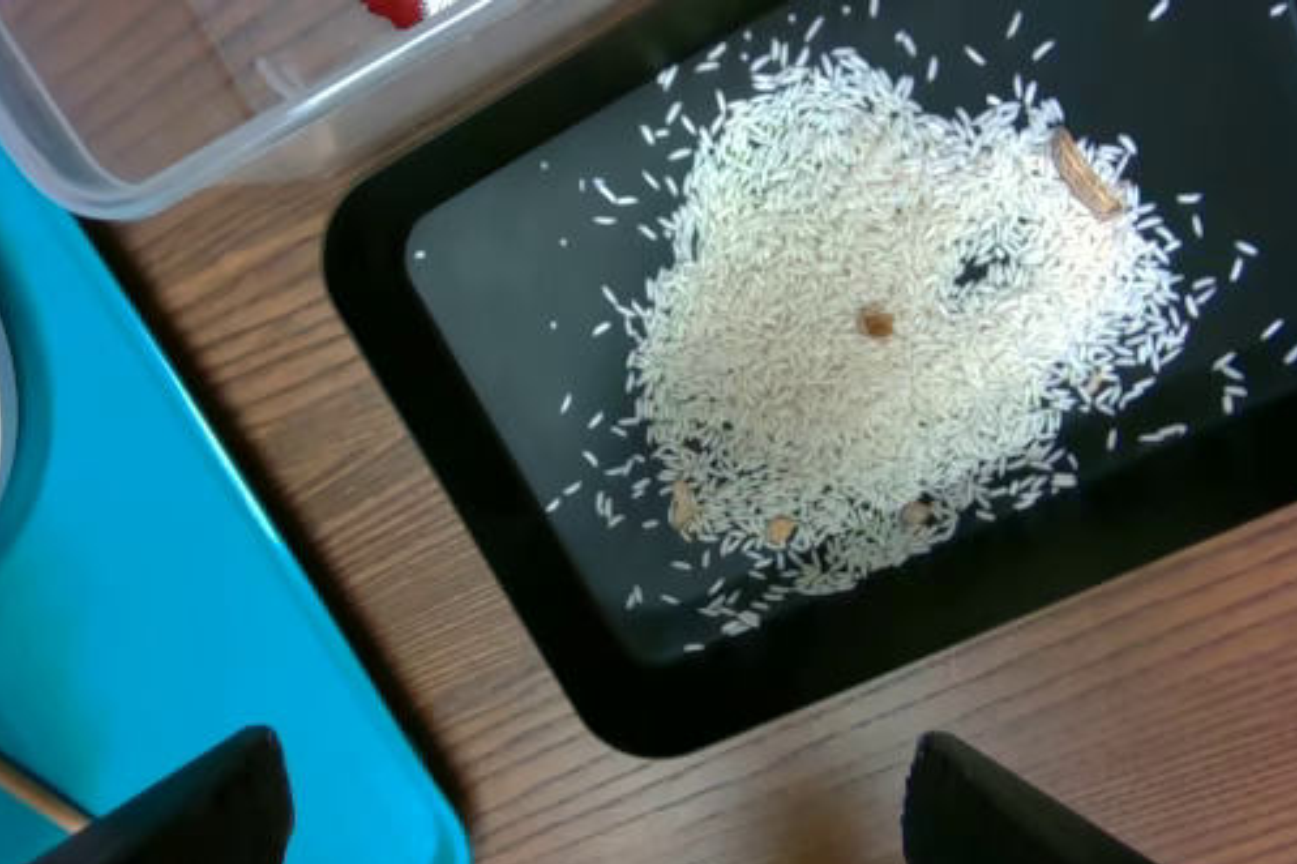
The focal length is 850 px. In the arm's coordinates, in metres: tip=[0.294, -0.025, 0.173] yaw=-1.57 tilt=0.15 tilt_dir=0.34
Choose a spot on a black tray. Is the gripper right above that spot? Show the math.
Black tray: at (452, 270)
Spot straight below the gripper: (625, 414)
Gap right in the picture ≈ -0.053 m
Gap up in the picture ≈ 0.044 m
Picture right, in the arm's axes = (cos(yaw), sin(yaw)) = (cos(-1.57), sin(-1.57)) = (0.001, -1.000)
Picture up, in the arm's axes = (-sin(yaw), cos(yaw)) = (1.000, 0.001)
Move = gap right * picture right + gap up * picture up = -0.053 * (0.001, -1.000) + 0.044 * (1.000, 0.001) = (0.044, 0.053) m
New position = tip + move = (0.294, -0.025) + (0.044, 0.053) = (0.338, 0.028) m
Distance to move = sqrt(0.044^2 + 0.053^2) = 0.069 m
Lined up (within 0.02 m)? 0.069 >= 0.02, so no
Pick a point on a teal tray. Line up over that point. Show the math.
Teal tray: at (126, 635)
Spot straight below the gripper: (625, 414)
Gap right in the picture ≈ -0.178 m
Gap up in the picture ≈ -0.086 m
Picture right, in the arm's axes = (cos(yaw), sin(yaw)) = (cos(-1.57), sin(-1.57)) = (0.001, -1.000)
Picture up, in the arm's axes = (-sin(yaw), cos(yaw)) = (1.000, 0.001)
Move = gap right * picture right + gap up * picture up = -0.178 * (0.001, -1.000) + (-0.086) * (1.000, 0.001) = (-0.086, 0.178) m
New position = tip + move = (0.294, -0.025) + (-0.086, 0.178) = (0.208, 0.153) m
Distance to move = sqrt((-0.086)^2 + 0.178^2) = 0.198 m
Lined up before moving (within 0.02 m)? 0.198 >= 0.02, so no
